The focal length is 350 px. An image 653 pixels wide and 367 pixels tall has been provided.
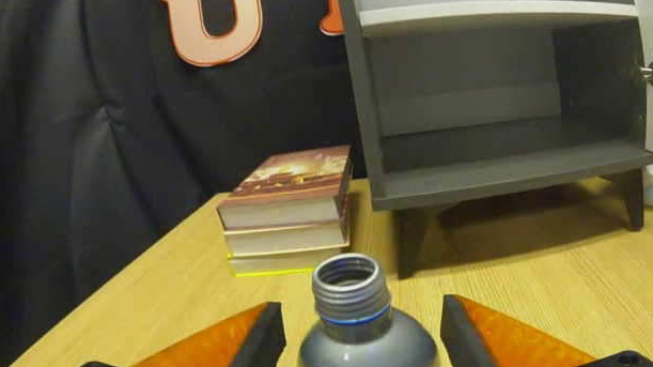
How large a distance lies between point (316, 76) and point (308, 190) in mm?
432

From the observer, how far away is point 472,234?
46.5 cm

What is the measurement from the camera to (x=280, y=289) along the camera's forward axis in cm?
43.8

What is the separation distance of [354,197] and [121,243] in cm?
71.2

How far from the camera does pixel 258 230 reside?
456 mm

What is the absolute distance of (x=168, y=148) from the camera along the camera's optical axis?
95.5 cm

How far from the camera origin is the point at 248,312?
0.456ft

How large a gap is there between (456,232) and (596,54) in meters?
0.379

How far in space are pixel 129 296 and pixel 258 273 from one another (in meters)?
0.218

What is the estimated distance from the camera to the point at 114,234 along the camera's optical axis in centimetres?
85.7

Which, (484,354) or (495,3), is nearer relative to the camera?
(484,354)

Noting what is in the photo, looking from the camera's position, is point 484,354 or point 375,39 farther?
point 375,39

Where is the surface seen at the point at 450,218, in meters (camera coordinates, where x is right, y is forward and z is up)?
(0.200, 0.528, -0.068)

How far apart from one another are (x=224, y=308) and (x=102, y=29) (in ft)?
3.096

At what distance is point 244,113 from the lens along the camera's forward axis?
0.842 meters

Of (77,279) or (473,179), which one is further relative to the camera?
(77,279)

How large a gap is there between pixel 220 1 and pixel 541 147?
2.667 ft

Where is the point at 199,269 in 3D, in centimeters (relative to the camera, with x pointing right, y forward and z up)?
(-21.0, 52.1, -16.2)

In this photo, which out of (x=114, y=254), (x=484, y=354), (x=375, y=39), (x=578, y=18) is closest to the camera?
(x=484, y=354)

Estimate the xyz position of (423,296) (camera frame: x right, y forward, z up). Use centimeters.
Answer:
(10.9, 36.5, -15.1)

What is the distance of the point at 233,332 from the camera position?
0.121 metres

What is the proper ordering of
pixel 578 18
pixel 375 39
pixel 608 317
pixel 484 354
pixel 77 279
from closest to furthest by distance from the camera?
pixel 484 354, pixel 608 317, pixel 578 18, pixel 375 39, pixel 77 279

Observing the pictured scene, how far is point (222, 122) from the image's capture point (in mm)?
867
